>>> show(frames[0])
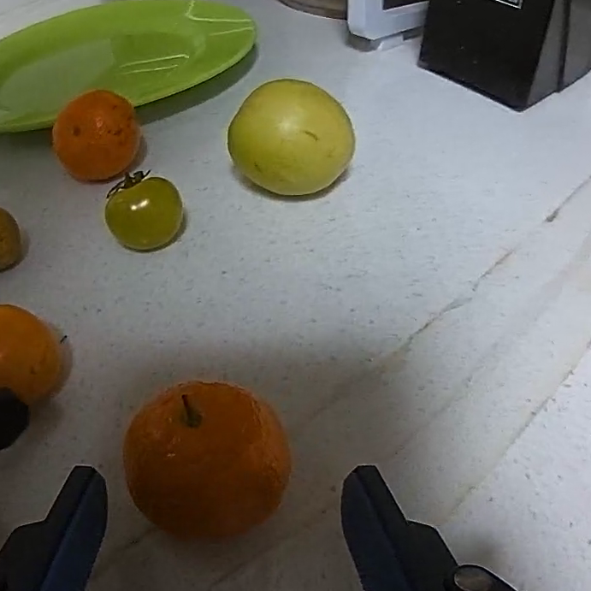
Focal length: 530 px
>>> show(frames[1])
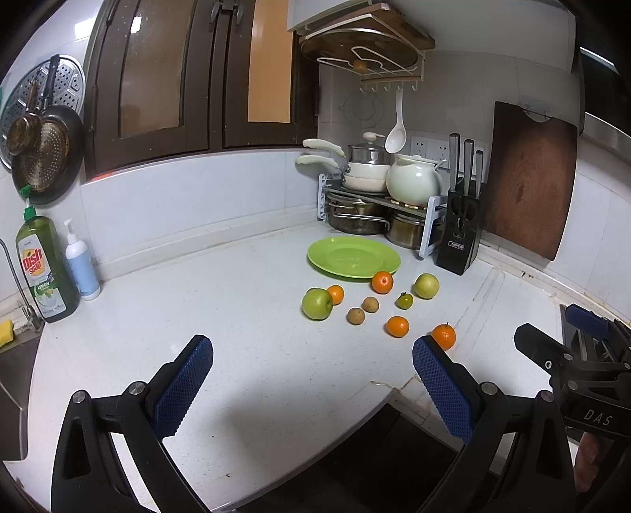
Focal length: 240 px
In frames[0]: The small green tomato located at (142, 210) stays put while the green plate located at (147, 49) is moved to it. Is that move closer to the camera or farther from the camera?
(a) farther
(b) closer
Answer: (b)
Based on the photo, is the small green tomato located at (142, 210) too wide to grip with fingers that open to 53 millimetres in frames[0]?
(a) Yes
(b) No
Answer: (b)
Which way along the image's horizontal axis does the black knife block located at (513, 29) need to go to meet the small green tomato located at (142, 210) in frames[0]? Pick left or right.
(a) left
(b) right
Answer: (a)
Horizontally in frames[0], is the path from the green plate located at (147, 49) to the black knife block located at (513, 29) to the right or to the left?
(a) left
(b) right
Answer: (b)
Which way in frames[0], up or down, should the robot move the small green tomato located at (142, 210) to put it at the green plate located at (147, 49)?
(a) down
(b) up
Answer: (b)
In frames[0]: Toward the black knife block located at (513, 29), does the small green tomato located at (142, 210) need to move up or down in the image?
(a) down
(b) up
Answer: (b)
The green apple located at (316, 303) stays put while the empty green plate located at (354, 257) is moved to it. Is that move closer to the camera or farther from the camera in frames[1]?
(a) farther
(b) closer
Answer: (b)
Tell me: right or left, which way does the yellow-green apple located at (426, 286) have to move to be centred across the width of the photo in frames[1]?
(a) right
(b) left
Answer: (b)
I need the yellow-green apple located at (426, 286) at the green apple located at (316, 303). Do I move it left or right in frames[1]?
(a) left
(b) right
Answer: (a)
